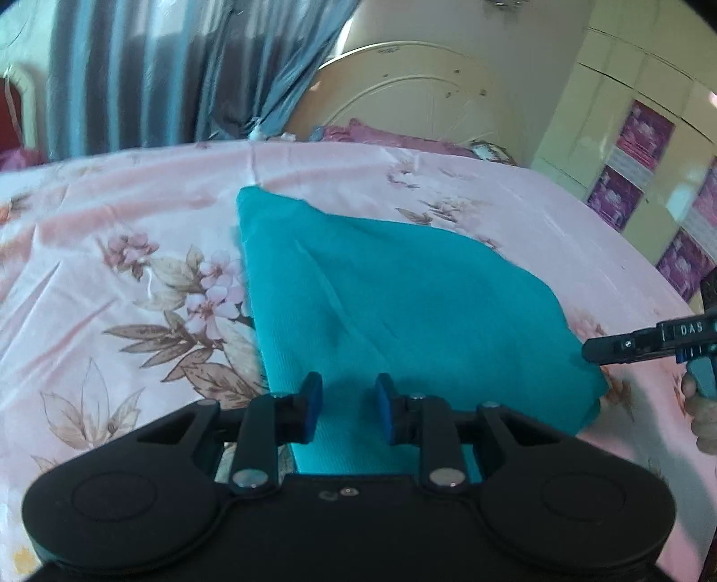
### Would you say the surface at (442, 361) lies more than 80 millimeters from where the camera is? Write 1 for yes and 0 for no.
1

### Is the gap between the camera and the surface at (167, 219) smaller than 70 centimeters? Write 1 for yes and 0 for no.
1

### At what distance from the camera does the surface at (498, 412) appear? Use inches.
3.4

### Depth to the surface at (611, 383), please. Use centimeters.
26.6

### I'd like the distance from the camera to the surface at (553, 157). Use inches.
84.4

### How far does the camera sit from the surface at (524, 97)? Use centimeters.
179.2

